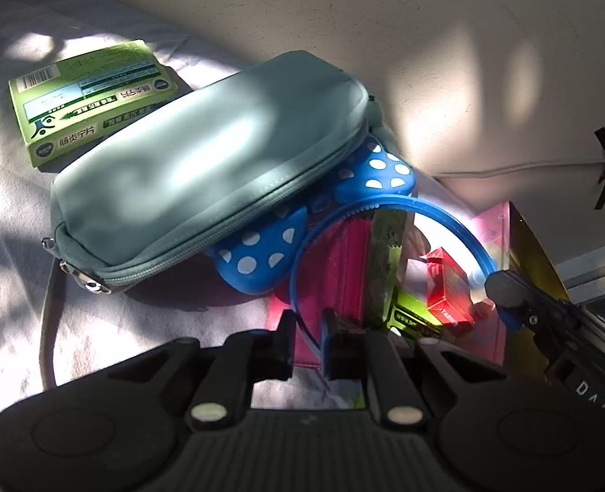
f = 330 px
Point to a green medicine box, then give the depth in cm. (94, 91), 17 centimeters
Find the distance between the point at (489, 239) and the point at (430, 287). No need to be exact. approximately 14 centimeters
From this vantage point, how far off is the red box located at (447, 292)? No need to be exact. approximately 31 centimeters
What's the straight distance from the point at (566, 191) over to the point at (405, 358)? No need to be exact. approximately 51 centimeters
